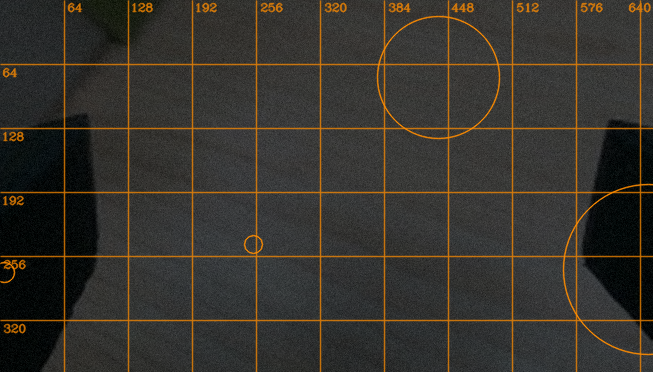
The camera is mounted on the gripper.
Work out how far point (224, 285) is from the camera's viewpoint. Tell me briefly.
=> The camera sees point (224, 285) at a depth of 7 inches.
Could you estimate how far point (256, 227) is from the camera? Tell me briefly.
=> The range from the camera to point (256, 227) is 8 inches.
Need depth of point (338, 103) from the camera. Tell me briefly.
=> The camera's distance to point (338, 103) comes out to 9 inches.
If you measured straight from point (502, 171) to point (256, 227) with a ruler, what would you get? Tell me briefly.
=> From point (502, 171) to point (256, 227) it is 3 inches.
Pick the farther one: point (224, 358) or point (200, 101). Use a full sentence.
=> Of point (224, 358) and point (200, 101), the camera is farther from point (200, 101).
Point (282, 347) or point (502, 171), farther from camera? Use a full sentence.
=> Of point (282, 347) and point (502, 171), the camera is farther from point (502, 171).
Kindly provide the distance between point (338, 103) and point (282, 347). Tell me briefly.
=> From point (338, 103) to point (282, 347) it is 3 inches.
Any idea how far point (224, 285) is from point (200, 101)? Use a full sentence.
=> A straight line from point (224, 285) to point (200, 101) would be 3 inches long.
